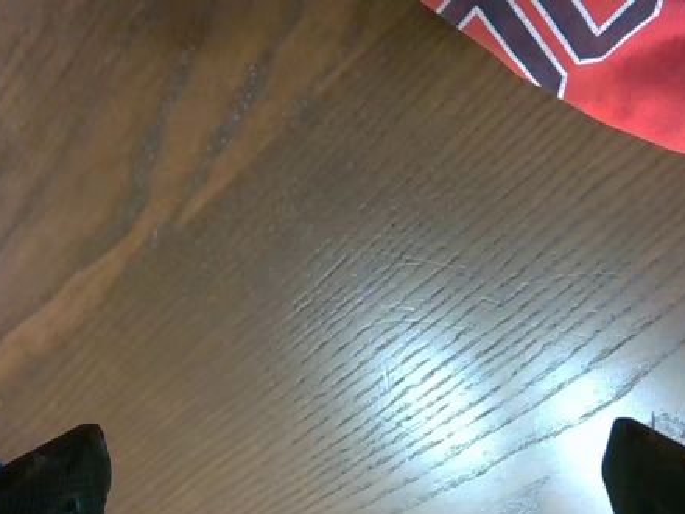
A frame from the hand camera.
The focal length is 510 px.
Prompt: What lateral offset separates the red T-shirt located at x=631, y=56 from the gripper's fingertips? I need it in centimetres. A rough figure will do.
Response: 9 to the right

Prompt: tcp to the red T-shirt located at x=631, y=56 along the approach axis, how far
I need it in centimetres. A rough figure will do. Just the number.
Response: 10

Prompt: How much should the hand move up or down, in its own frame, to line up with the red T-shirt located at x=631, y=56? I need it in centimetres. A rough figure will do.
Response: 7 up

